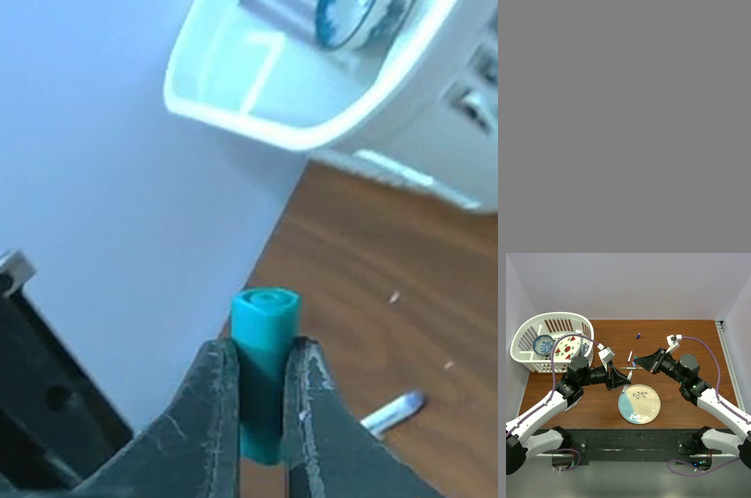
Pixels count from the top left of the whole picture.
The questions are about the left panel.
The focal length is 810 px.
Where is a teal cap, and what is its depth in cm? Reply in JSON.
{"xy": [261, 319], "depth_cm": 13.9}
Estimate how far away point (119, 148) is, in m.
0.760
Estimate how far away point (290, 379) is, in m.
0.122
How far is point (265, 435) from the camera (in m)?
0.136
